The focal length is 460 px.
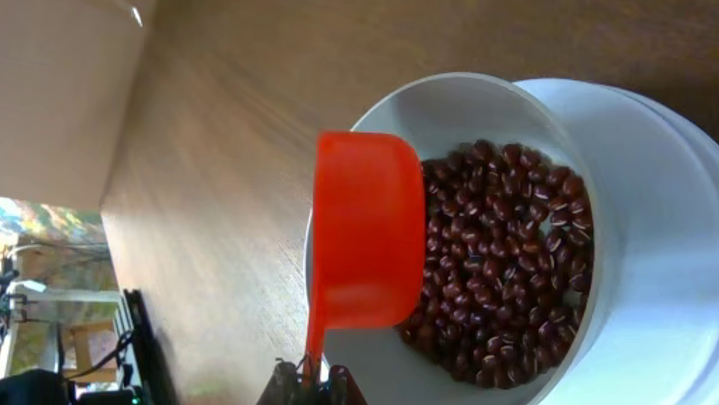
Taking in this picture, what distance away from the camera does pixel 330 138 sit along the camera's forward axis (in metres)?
0.121

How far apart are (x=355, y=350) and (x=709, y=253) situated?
120 millimetres

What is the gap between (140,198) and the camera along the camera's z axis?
2.274 ft

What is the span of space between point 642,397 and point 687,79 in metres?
0.120

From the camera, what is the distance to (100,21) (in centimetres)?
76.3

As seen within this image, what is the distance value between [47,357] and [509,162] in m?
2.400

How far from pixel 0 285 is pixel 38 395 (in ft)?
6.373

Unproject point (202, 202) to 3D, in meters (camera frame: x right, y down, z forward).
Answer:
(-0.178, 0.000, 0.506)

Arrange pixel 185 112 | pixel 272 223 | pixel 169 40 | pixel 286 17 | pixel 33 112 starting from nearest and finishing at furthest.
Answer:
pixel 272 223
pixel 286 17
pixel 185 112
pixel 169 40
pixel 33 112

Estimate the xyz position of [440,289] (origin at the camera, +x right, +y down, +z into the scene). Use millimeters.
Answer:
(32, 35, 187)

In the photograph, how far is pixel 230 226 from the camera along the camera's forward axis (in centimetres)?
44.5

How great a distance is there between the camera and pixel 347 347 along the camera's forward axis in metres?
0.183

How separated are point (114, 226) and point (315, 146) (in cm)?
58.8

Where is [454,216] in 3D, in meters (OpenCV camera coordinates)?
(0.038, 0.006, 0.189)

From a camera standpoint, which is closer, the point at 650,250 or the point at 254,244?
the point at 650,250

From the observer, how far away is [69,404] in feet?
1.425

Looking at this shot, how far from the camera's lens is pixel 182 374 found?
479mm

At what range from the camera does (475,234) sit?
0.594 feet

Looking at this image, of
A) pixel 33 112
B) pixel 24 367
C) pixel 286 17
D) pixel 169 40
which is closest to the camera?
pixel 286 17

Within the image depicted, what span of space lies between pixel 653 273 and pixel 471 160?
0.073 metres

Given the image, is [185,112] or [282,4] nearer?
[282,4]

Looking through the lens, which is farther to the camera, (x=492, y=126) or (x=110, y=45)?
(x=110, y=45)

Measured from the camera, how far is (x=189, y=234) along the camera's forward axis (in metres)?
0.520
